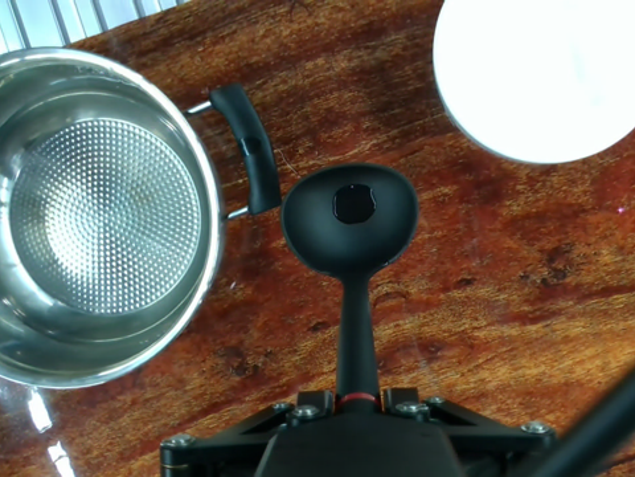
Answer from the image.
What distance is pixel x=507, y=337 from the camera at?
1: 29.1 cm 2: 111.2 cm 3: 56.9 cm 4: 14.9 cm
3
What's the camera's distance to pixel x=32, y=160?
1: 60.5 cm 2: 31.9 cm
1
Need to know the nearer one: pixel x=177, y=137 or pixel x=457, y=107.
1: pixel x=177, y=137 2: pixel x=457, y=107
2
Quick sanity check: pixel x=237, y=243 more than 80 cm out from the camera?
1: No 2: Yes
1
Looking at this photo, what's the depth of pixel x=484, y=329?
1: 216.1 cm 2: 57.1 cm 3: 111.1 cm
2
